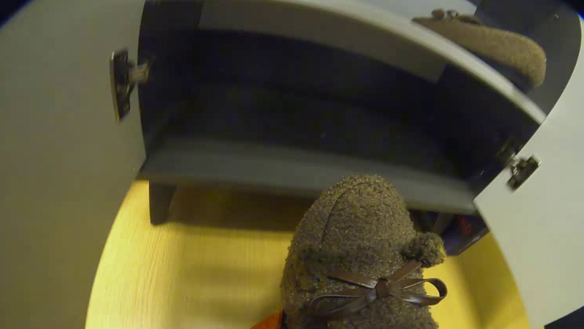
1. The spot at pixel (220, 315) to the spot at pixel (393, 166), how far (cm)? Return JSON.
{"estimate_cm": 33.1}
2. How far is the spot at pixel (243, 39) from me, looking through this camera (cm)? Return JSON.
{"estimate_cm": 41.5}
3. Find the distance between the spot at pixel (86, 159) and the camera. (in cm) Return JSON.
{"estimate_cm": 13.2}
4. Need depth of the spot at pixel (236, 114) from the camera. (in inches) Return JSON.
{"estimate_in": 14.8}
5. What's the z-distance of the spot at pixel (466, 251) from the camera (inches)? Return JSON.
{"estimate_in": 16.5}
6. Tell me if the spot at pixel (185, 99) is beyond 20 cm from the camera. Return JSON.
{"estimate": true}
